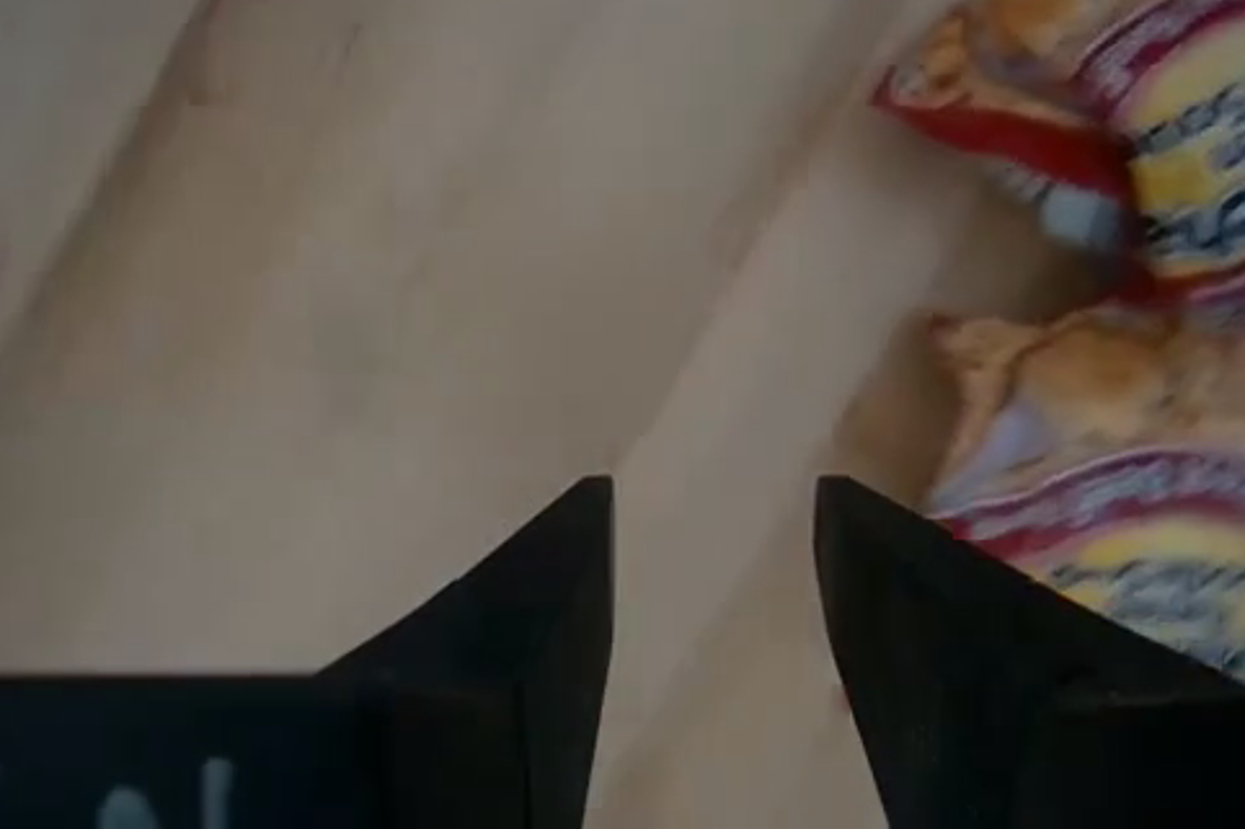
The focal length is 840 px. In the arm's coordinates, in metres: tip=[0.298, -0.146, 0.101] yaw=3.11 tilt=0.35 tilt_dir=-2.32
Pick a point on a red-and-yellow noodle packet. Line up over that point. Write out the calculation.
Red-and-yellow noodle packet: pixel (1155, 479)
Spot straight below the gripper: (594, 410)
Error right in the picture ≈ 0.133 m
Error up in the picture ≈ -0.015 m
Picture right, in the arm's axes = (cos(yaw), sin(yaw)) = (cos(3.11), sin(3.11)) = (-1.000, 0.032)
Picture up, in the arm's axes = (-sin(yaw), cos(yaw)) = (-0.032, -1.000)
Move = error right · picture right + error up · picture up = 0.133 · (-1.000, 0.032) + (-0.015) · (-0.032, -1.000) = (-0.133, 0.019) m
Goal = tip + move = (0.298, -0.146) + (-0.133, 0.019) = (0.165, -0.127) m
Length of the move = √((-0.133)² + 0.019²) = 0.134 m
Lined up to begin with (within 0.02 m)? 0.134 ≥ 0.02, so no
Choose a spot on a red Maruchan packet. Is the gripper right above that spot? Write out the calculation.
Red Maruchan packet: pixel (1192, 78)
Spot straight below the gripper: (594, 410)
Error right in the picture ≈ 0.121 m
Error up in the picture ≈ 0.076 m
Picture right, in the arm's axes = (cos(yaw), sin(yaw)) = (cos(3.11), sin(3.11)) = (-1.000, 0.032)
Picture up, in the arm's axes = (-sin(yaw), cos(yaw)) = (-0.032, -1.000)
Move = error right · picture right + error up · picture up = 0.121 · (-1.000, 0.032) + 0.076 · (-0.032, -1.000) = (-0.123, -0.072) m
Goal = tip + move = (0.298, -0.146) + (-0.123, -0.072) = (0.175, -0.218) m
Length of the move = √((-0.123)² + (-0.072)²) = 0.143 m
Lined up (within 0.02 m)? 0.143 ≥ 0.02, so no
